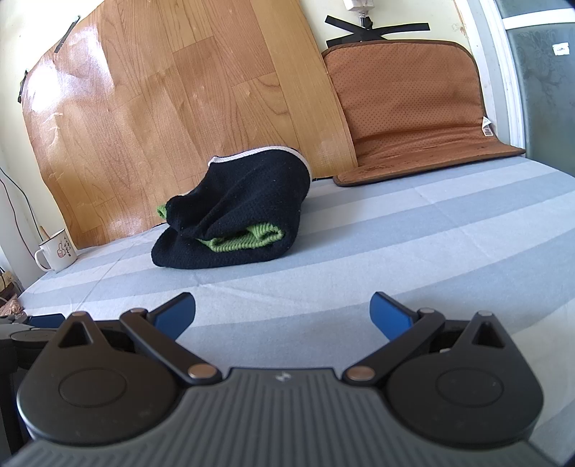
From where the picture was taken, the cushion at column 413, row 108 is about 40 centimeters away.
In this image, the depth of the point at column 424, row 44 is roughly 35 centimeters.
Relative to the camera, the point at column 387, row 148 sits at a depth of 42 centimeters.
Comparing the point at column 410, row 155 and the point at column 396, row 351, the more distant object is the point at column 410, row 155.
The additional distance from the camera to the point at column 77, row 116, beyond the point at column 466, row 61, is 10 centimeters.
